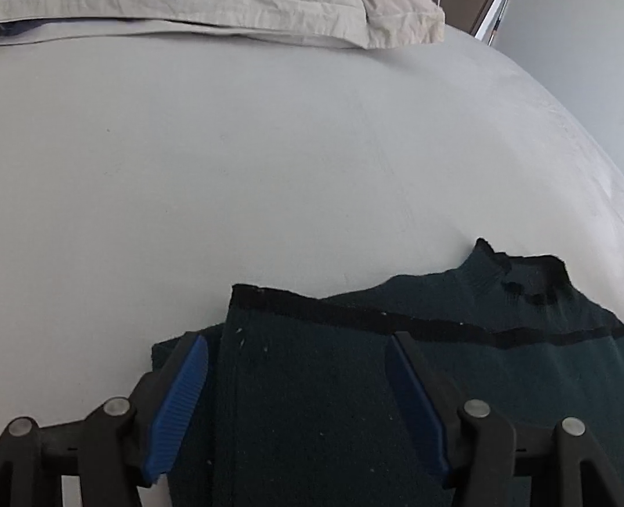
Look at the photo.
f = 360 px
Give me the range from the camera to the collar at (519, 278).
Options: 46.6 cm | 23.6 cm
23.6 cm

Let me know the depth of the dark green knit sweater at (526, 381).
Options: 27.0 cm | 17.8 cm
17.8 cm

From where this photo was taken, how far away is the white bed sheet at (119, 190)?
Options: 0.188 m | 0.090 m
0.188 m

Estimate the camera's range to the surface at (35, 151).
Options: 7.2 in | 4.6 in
7.2 in

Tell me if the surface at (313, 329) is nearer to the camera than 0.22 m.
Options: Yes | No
Yes

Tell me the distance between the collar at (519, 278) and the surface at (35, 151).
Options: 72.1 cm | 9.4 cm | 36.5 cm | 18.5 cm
36.5 cm

